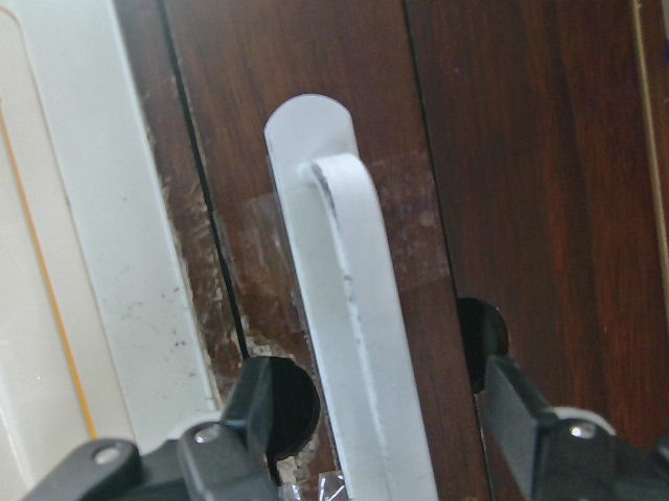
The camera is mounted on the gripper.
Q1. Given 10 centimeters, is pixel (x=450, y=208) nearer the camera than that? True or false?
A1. False.

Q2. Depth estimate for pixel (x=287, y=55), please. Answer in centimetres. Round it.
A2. Around 16 centimeters.

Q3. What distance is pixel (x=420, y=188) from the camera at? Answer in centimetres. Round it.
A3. Around 18 centimeters.

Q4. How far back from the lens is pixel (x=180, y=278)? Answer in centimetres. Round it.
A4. Around 16 centimeters.

